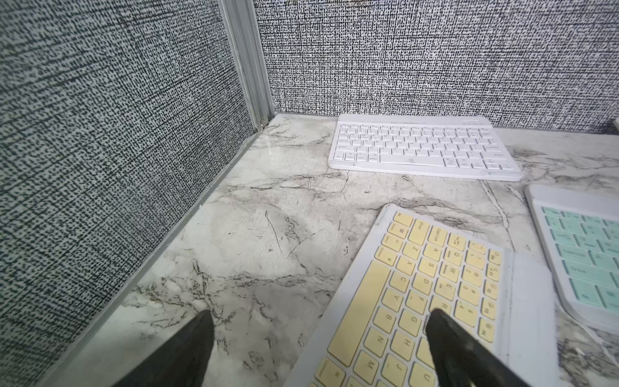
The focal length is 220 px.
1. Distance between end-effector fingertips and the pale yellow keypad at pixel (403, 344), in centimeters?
10.5 centimeters
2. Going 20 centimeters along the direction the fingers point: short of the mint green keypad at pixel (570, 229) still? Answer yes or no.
no
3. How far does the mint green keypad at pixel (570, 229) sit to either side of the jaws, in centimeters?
25.3 centimeters to the right
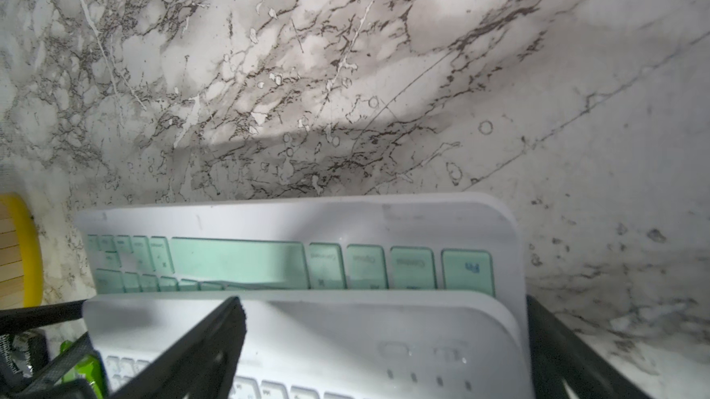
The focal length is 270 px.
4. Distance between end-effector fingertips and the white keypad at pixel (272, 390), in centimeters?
6.0 centimeters
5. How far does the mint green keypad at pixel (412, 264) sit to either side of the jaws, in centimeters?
1.2 centimeters to the right
